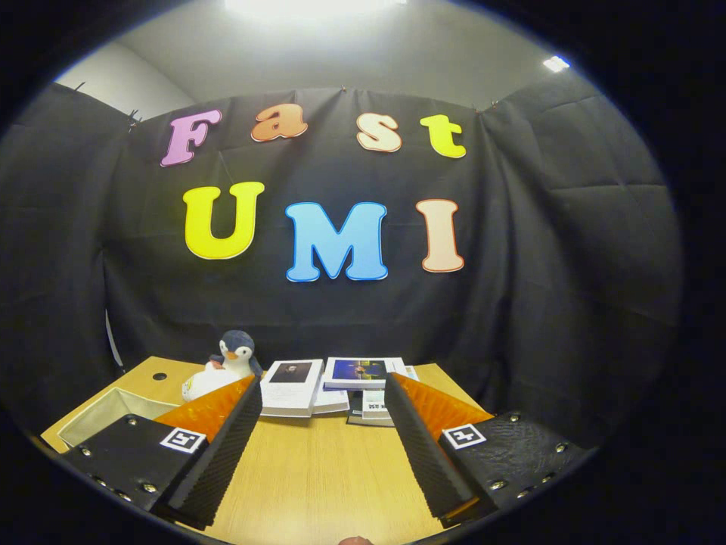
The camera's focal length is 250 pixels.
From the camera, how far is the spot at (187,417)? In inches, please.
2.8
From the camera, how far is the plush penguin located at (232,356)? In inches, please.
23.0
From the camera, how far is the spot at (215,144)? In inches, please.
30.5
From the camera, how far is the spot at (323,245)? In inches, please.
33.9
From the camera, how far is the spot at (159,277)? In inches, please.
29.7
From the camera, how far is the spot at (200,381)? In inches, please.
18.5
